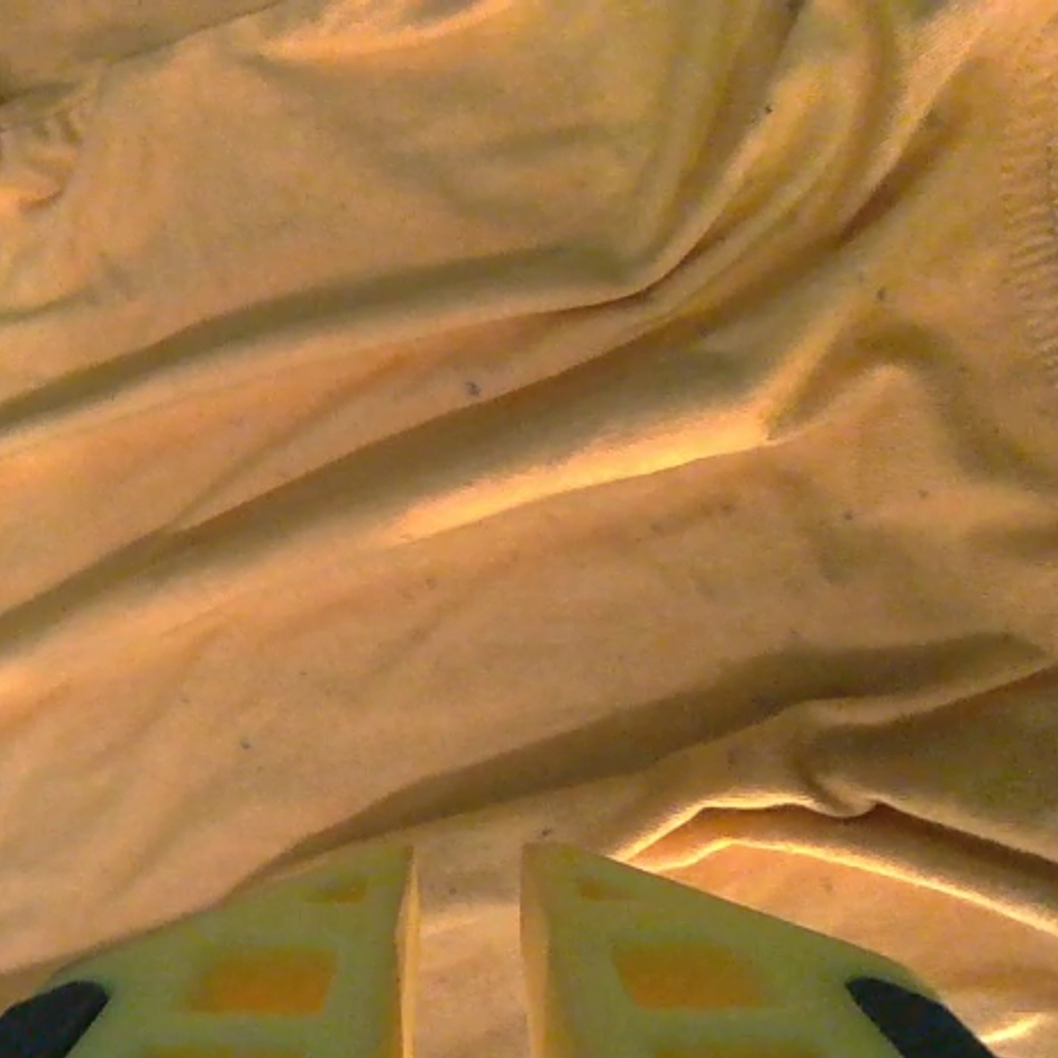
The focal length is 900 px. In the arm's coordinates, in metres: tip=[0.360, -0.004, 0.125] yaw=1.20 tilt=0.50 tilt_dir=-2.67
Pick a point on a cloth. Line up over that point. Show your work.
Cloth: at (297, 432)
Going straight down, the gripper lands at: (660, 650)
Gap right in the image: about -0.091 m
Gap up in the image: about 0.049 m
Image right, in the arm's axes = (cos(yaw), sin(yaw)) = (cos(1.20), sin(1.20)) = (0.362, 0.932)
Image up, in the arm's axes = (-sin(yaw), cos(yaw)) = (-0.932, 0.362)
Move = gap right * image right + gap up * image up = -0.091 * (0.362, 0.932) + 0.049 * (-0.932, 0.362) = (-0.079, -0.067) m
Goal = tip + move = (0.360, -0.004) + (-0.079, -0.067) = (0.281, -0.071) m
Length of the move = sqrt((-0.079)^2 + (-0.067)^2) = 0.104 m
Lined up before moving (within 0.02 m)? 0.104 >= 0.02, so no
